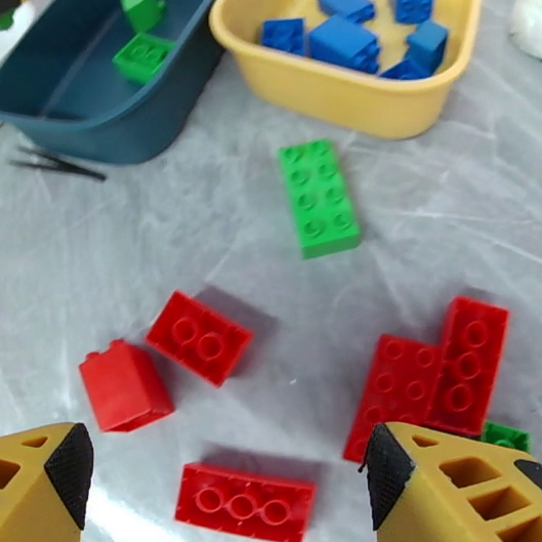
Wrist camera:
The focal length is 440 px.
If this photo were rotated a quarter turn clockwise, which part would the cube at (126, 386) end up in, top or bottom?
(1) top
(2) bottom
1
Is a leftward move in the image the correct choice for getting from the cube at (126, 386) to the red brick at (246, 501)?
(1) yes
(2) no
2
